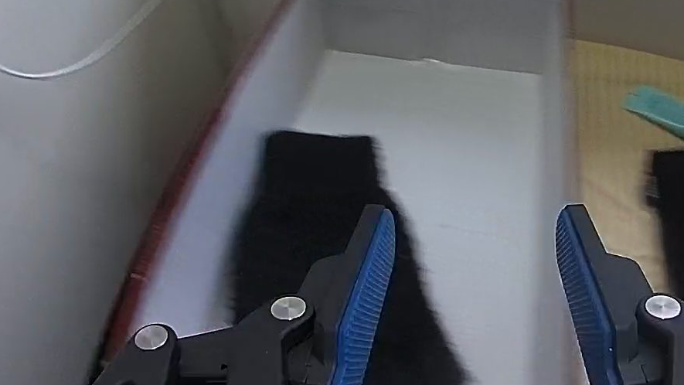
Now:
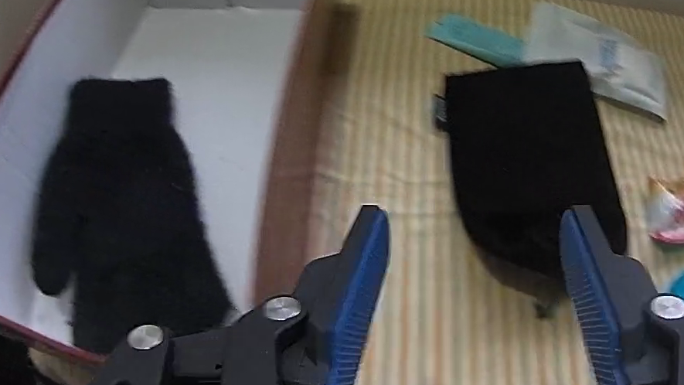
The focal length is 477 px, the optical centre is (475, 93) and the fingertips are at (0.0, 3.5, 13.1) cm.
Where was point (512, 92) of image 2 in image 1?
out of view
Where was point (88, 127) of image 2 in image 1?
[290, 185]
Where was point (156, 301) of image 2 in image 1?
[396, 377]
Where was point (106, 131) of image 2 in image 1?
[311, 190]
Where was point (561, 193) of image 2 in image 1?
out of view
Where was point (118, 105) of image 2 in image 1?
[322, 162]
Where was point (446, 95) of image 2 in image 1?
[654, 172]
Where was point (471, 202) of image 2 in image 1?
[682, 277]
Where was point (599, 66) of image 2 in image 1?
out of view
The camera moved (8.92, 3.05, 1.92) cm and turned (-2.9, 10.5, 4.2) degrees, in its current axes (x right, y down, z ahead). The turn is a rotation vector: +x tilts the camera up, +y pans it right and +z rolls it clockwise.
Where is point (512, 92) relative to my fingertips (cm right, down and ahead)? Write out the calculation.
Same point in image 1: out of view, so can't triangulate
Estimated depth ≈ 31.3 cm
Right of the camera = (x − centre x) × depth ÷ focal length = (512 − 475) × 31.3 ÷ 477 = 2.4 cm
Down from the camera = (y − centre y) × depth ÷ focal length = (92 − 93) × 31.3 ÷ 477 = -0.1 cm
Offset = (right, down, depth) − fingertips = (2.4, -0.1, 31.3) − (0.0, 3.5, 13.1) = (2.4, -3.6, 18.2) cm
Would the fingertips close on that exact spot? no
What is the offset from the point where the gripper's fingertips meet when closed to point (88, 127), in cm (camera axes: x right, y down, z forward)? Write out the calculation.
Same point in image 1: (290, 185)
Lens distortion: too large to triangulate
Estimated depth ≈ 22.8 cm
Right of the camera ≈ -24.5 cm
Down from the camera ≈ 2.2 cm
Offset = (right, down, depth) − fingertips = (-24.5, 2.2, 22.8) − (0.0, 3.5, 13.1) = (-24.5, -1.3, 9.7) cm
Would the fingertips close on that exact spot? no
